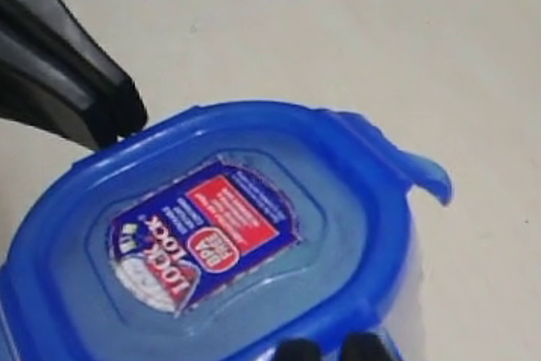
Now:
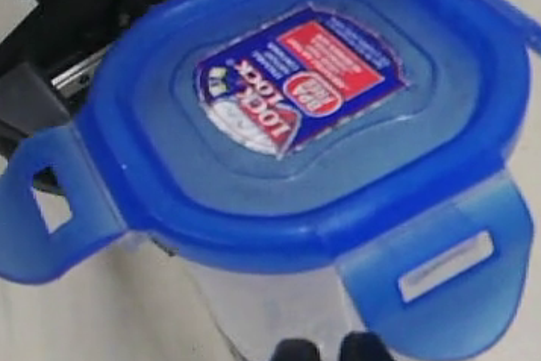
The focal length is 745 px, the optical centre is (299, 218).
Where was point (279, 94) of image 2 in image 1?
[183, 250]
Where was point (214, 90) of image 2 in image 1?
[124, 246]
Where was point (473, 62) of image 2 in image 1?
[361, 215]
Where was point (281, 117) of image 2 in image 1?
[182, 274]
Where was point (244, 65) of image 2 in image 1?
[154, 221]
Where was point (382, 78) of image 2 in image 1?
[277, 232]
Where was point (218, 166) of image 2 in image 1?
[122, 325]
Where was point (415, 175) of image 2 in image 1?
[300, 332]
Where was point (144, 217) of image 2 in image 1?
out of view
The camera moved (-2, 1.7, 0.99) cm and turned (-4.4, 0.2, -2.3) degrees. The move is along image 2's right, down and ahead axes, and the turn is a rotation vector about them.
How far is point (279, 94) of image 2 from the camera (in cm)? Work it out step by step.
Match in image 1: (183, 250)
Lens distortion: small
Corrected for the turn = (183, 250) rotated by (4.4, -0.2, 2.3) degrees = (180, 188)
Parallax in x = 180 - 279 = -99 px
Pixels from centre = 180 - 299 = -119 px
Depth = (focal length · move right - pixels from centre · move ahead) / parallax = (745 · (-2) - (-119) · 0.99) / (-99) = (-1490 - (-117.81)) / (-99) = -1372.19 / (-99) = 13.9 cm
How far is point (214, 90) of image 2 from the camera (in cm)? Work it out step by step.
Match in image 1: (124, 246)
Lens distortion: small
Corrected for the turn = (124, 246) rotated by (4.4, -0.2, 2.3) degrees = (121, 182)
Parallax in x = 121 - 214 = -93 px
Pixels from centre = 121 - 299 = -178 px
Depth = (focal length · move right - pixels from centre · move ahead) / parallax = (745 · (-2) - (-178) · 0.99) / (-93) = (-1490 - (-176.22)) / (-93) = -1313.78 / (-93) = 14.1 cm
